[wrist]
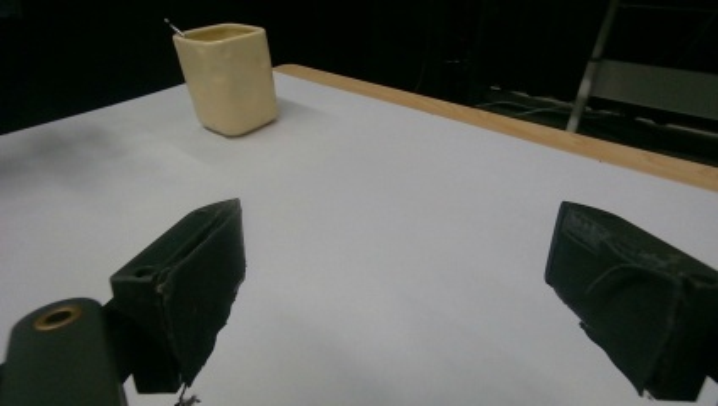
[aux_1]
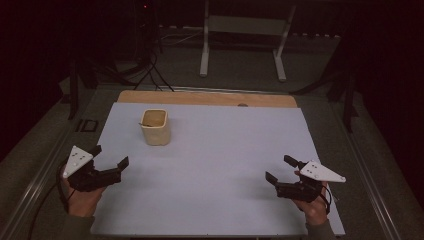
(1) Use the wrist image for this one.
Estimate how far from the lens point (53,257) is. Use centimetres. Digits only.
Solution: 28.6
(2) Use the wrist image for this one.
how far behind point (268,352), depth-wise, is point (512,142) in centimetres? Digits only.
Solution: 19.5
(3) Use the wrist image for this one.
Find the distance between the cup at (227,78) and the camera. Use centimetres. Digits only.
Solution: 39.6
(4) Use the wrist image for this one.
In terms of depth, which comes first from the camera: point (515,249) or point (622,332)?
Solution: point (622,332)
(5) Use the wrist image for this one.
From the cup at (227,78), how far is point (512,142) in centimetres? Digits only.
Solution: 32.0
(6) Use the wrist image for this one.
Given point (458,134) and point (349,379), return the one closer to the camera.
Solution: point (349,379)
